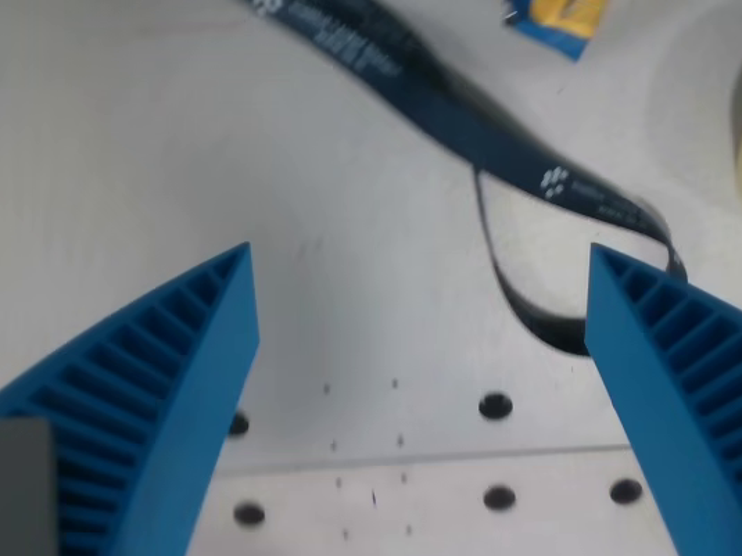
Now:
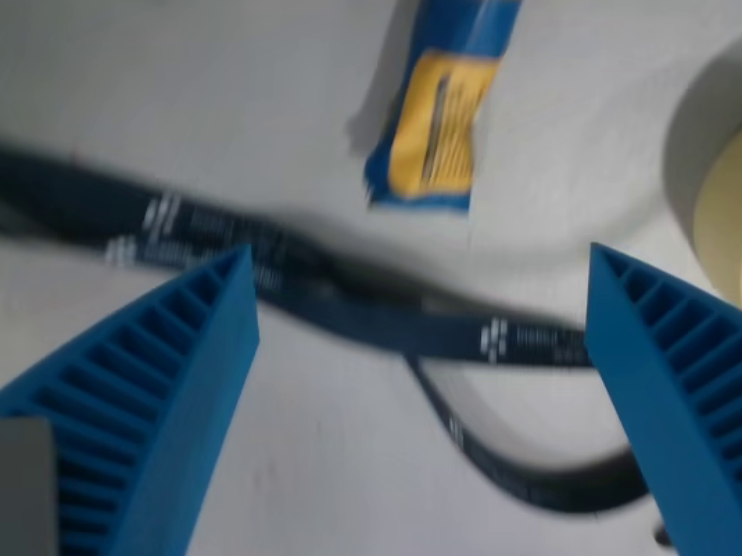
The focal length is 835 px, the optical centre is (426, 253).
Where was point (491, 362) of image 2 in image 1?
[545, 198]
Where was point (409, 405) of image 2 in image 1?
[456, 223]
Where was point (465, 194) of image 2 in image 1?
[583, 43]
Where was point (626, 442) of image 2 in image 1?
hidden
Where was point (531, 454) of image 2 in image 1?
[539, 297]
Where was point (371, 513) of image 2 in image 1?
[387, 310]
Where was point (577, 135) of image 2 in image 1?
[681, 28]
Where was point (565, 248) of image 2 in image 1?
[639, 122]
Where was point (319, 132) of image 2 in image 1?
out of view
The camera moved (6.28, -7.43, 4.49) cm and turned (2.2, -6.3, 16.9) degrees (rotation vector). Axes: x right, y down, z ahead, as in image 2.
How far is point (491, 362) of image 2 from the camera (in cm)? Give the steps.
In image 1: (545, 198)
Lens distortion: small
With the camera's turn undone = (545, 198) rotated by (-2.2, 6.3, -16.9) degrees = (622, 182)
Parallax in y = 182 - 362 = -180 px
Pixels from centre = 182 - 253 = -71 px
Depth = (focal length × move down - pixels from centre × move ahead) / parallax = (835 × (-7.43) - (-71) × 4.49) / (-180) = (-6204.05 - (-318.79)) / (-180) = -5885.26 / (-180) = 32.7 cm
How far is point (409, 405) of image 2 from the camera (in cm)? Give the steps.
In image 1: (456, 223)
Lens distortion: small
With the camera's turn undone = (456, 223) rotated by (-2.2, 6.3, -16.9) degrees = (542, 233)
Parallax in y = 233 - 405 = -172 px
Pixels from centre = 233 - 253 = -20 px
Depth = (focal length × move down - pixels from centre × move ahead) / parallax = (835 × (-7.43) - (-20) × 4.49) / (-172) = (-6204.05 - (-89.8)) / (-172) = -6114.25 / (-172) = 35.5 cm
